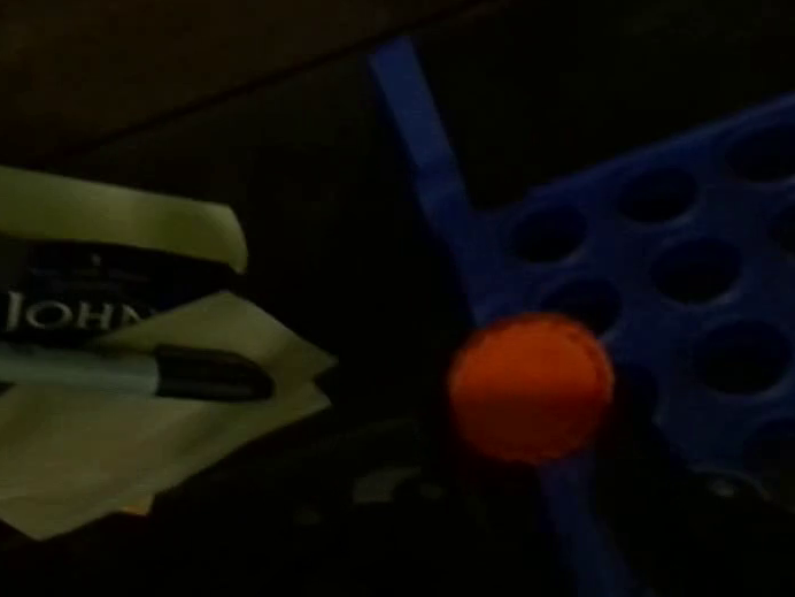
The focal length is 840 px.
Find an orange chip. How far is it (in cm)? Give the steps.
Position in the image: (531, 388)
Endpoints: (447, 390), (615, 390)
Apparent span = 615 − 447 = 168 px
Physical span ≈ 3.1 cm
Distance = focal length × physical span / apparent span = 840 × 3.1 / 168 = 15.5 cm
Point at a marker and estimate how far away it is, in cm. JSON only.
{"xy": [31, 366], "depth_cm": 30.3}
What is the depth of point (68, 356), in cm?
30.9
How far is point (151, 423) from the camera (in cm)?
37.0
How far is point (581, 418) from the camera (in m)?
0.16
